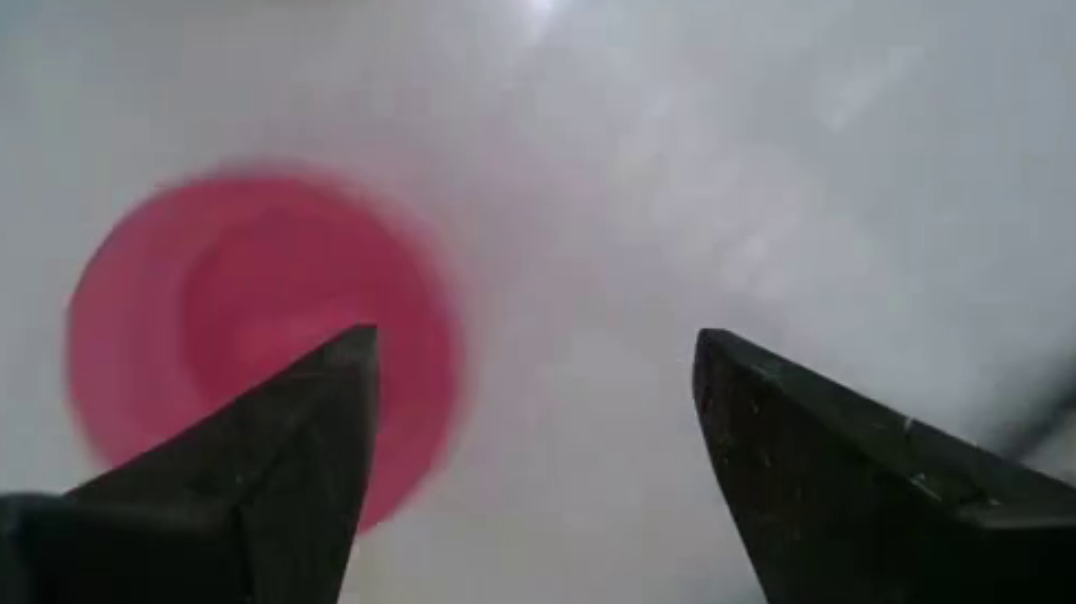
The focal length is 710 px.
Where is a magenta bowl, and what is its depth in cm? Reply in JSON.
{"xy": [256, 331], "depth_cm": 25.0}
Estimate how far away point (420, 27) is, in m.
0.245
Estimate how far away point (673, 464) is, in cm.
26.7
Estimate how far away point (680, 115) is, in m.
0.248
